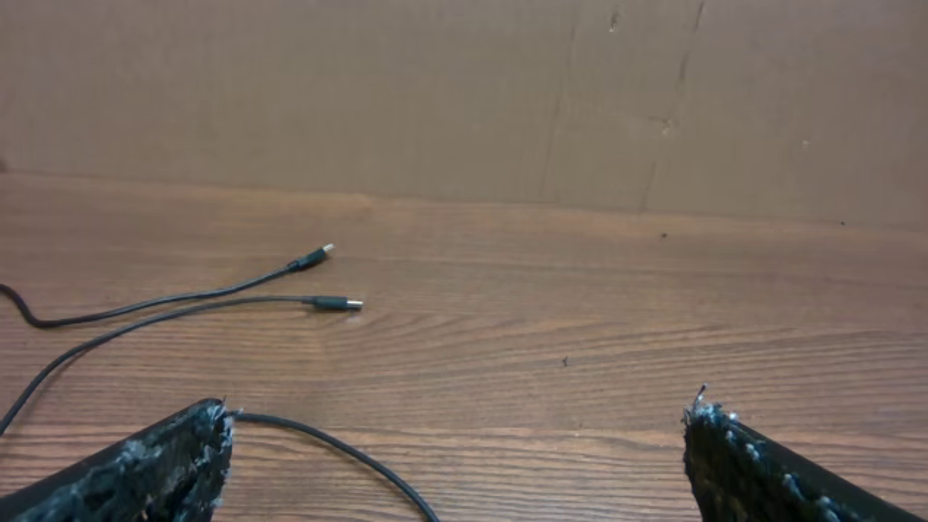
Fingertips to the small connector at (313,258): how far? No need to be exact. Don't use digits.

Fifteen inches

